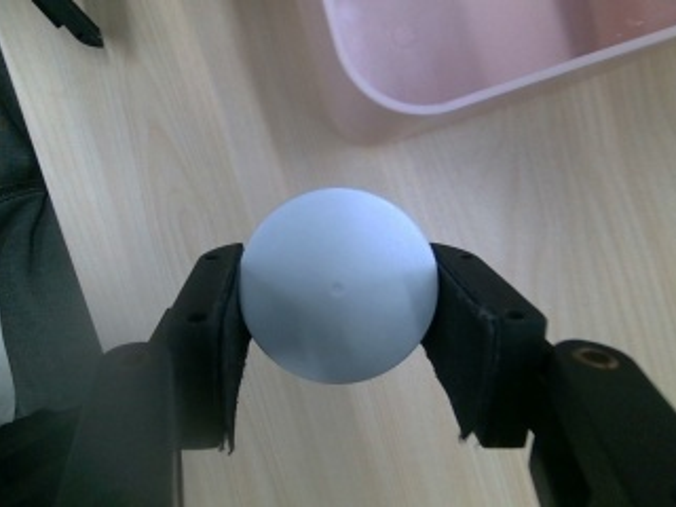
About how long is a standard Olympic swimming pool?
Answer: 50 metres
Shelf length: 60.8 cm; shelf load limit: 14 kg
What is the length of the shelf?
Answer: 60.8 cm
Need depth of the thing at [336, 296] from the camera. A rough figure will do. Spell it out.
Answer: nine centimetres
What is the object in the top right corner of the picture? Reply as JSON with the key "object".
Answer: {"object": "pink plastic container"}
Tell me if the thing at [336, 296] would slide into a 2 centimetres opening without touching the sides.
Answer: no
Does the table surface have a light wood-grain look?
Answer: Yes, it does.
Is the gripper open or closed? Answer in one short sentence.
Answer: The gripper is closed around a pale, round object.
